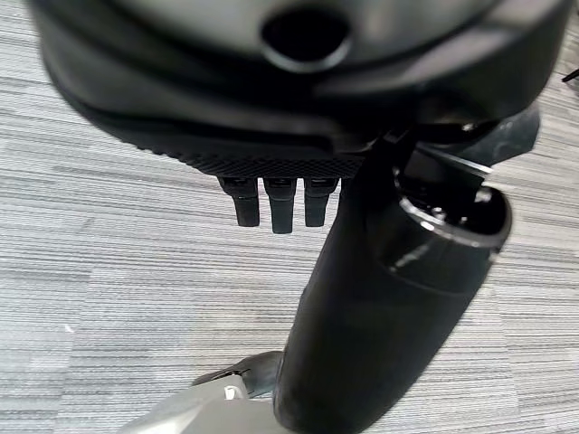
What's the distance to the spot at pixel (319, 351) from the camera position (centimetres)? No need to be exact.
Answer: About 8 centimetres
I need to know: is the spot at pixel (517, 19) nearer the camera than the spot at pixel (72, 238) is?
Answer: Yes
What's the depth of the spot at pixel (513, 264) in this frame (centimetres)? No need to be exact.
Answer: About 77 centimetres
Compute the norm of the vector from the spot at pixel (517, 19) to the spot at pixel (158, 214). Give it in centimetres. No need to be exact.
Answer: About 62 centimetres
